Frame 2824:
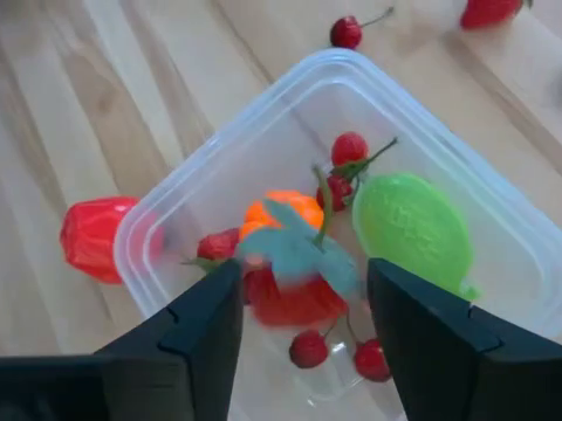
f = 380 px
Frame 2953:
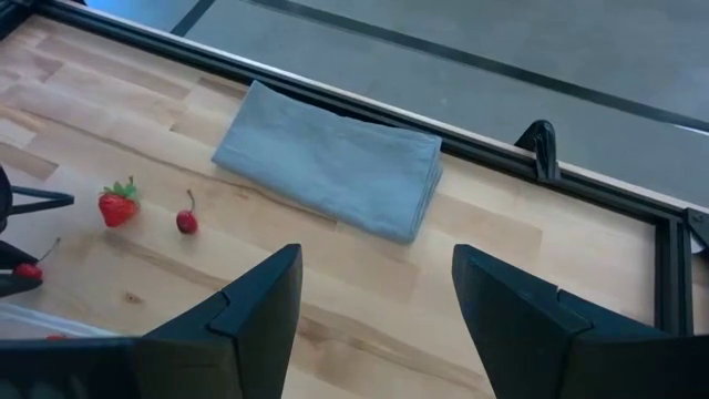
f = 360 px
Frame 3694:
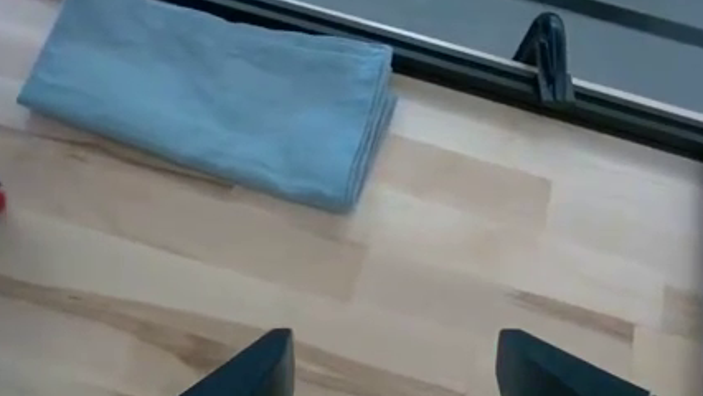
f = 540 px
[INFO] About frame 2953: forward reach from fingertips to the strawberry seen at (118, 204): 9.4 inches
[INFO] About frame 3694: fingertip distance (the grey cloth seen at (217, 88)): 12.9 inches
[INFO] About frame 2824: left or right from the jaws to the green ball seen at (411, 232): Right
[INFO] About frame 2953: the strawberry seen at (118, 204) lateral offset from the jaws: 9.7 inches to the left
